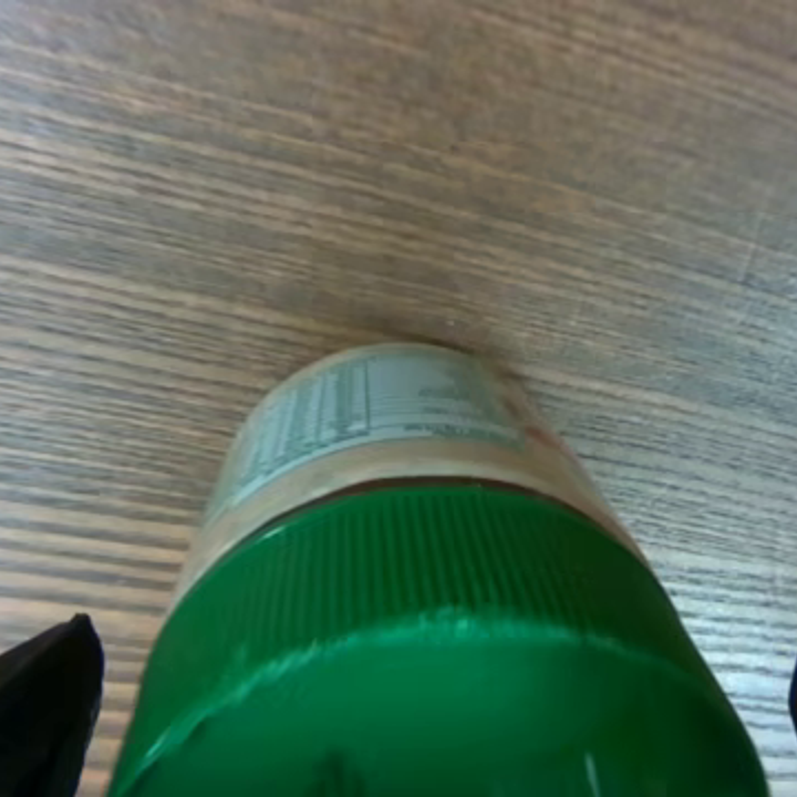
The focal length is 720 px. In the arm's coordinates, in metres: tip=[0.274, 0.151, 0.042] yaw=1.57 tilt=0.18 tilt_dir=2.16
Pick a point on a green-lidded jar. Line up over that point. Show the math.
Green-lidded jar: pixel (421, 643)
Going straight down, the gripper lands at: (408, 483)
Offset right in the image ≈ -0.006 m
Offset up in the image ≈ 0.026 m (as if seen from straight overhead; perspective puts the point's pixel below the landing spot)
Image right, in the arm's axes = (cos(yaw), sin(yaw)) = (cos(1.57), sin(1.57)) = (0.001, 1.000)
Image up, in the arm's axes = (-sin(yaw), cos(yaw)) = (-1.000, 0.001)
Move = offset right * image right + offset up * image up = -0.006 * (0.001, 1.000) + 0.026 * (-1.000, 0.001) = (-0.026, -0.006) m
New position = tip + move = (0.274, 0.151) + (-0.026, -0.006) = (0.248, 0.145) m
Length of the move = sqrt((-0.026)^2 + (-0.006)^2) = 0.027 m
Lined up already (within 0.02 m)? 0.027 >= 0.02, so no
